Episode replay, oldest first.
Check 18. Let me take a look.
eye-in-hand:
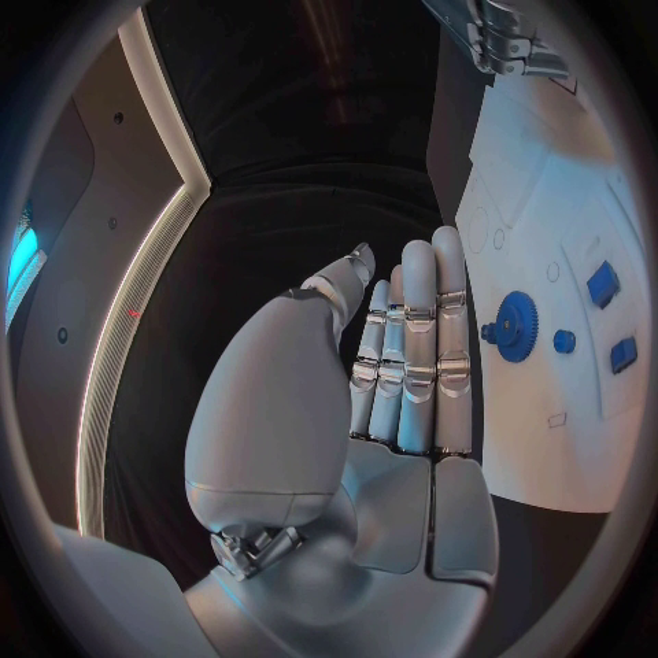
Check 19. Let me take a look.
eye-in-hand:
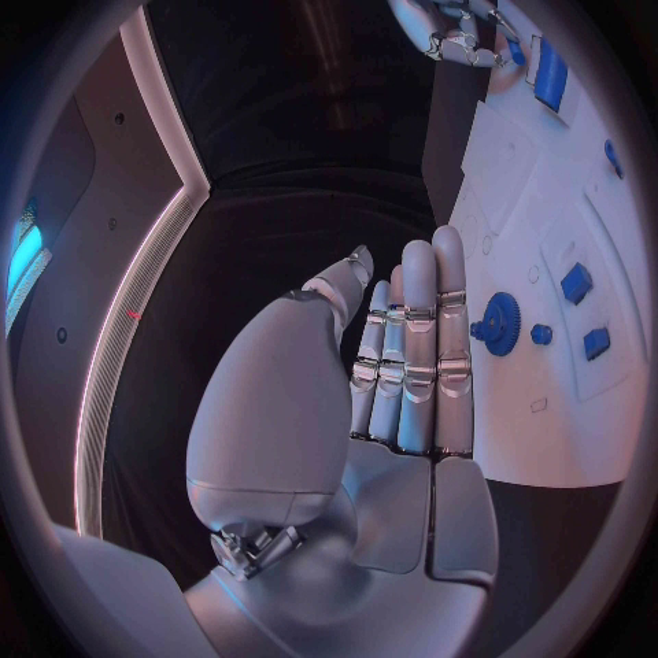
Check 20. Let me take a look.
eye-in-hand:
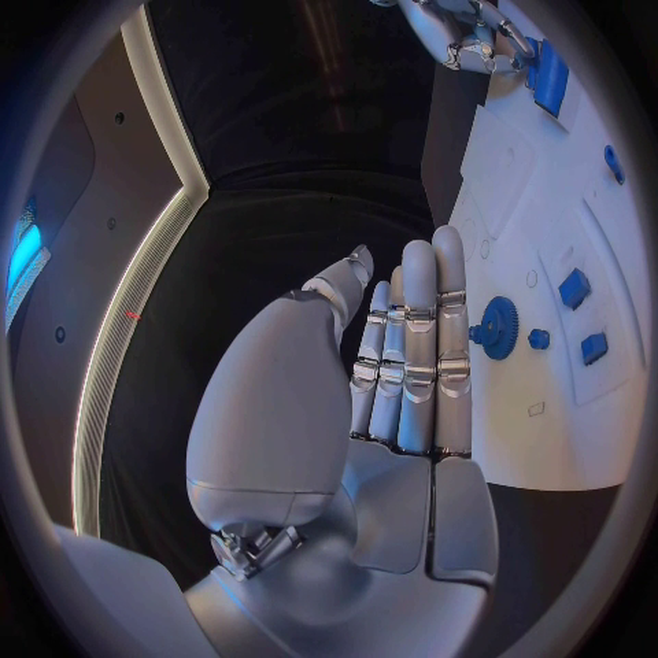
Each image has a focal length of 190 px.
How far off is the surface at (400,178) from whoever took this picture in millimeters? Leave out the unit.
860
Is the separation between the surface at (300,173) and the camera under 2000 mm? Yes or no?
Yes
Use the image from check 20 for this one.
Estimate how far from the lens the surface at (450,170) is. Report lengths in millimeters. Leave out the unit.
305
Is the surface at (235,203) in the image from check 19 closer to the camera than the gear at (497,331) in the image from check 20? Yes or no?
No
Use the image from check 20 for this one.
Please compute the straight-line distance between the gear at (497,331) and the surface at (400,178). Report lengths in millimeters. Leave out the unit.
993
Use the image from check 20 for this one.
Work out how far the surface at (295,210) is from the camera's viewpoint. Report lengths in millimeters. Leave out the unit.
906
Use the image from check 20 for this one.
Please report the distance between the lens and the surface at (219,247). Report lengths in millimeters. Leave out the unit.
959
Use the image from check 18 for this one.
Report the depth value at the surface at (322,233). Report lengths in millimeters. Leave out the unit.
770
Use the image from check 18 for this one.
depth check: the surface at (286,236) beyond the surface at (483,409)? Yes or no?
Yes
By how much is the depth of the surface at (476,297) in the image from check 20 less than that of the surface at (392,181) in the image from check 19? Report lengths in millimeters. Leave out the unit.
613
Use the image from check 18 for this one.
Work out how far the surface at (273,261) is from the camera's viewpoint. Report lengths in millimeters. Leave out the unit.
791
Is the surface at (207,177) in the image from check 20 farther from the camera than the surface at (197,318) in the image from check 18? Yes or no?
Yes
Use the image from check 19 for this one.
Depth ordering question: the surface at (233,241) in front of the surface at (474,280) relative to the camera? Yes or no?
No
